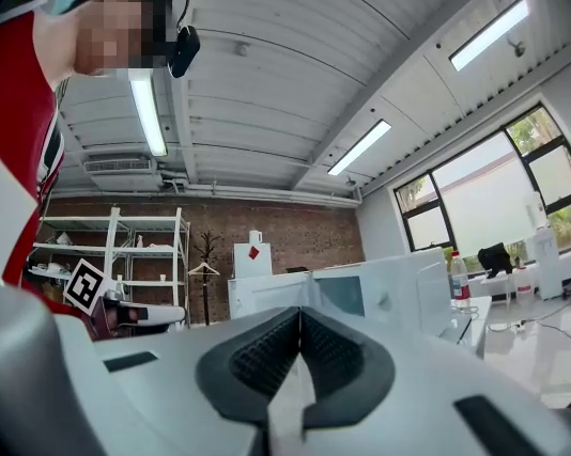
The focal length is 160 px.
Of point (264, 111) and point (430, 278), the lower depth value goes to point (430, 278).
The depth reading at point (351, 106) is 157 cm.
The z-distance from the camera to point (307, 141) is 220 cm.
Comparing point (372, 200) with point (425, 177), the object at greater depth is point (372, 200).
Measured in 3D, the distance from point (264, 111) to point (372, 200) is 299 cm.
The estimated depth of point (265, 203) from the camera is 317 cm.
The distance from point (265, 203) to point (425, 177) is 325 cm.
